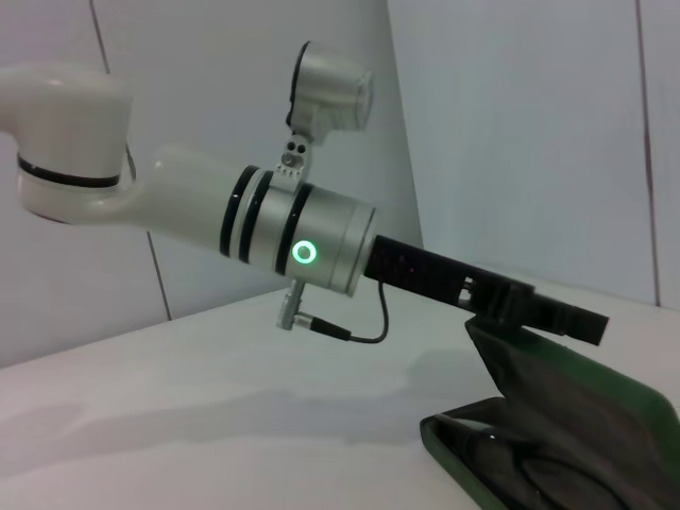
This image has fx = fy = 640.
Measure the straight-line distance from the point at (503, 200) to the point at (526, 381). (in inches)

Roughly 15.6 in in a straight line.

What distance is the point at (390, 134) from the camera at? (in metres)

0.889 m from the camera.

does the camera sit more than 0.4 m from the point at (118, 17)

Yes.

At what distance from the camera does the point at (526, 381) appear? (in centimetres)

The depth is 36.4 cm.

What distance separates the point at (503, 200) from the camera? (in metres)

About 0.728 m from the camera.

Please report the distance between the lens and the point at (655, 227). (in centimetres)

Estimated at 55.2 cm.

